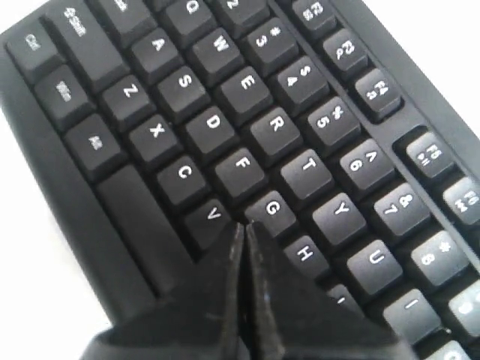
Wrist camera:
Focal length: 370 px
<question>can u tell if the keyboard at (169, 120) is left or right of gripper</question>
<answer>Left</answer>
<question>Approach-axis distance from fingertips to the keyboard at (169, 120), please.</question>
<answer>3.7 centimetres</answer>
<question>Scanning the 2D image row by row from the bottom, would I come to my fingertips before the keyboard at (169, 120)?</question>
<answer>Yes</answer>
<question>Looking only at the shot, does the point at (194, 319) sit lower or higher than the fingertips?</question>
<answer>Lower</answer>
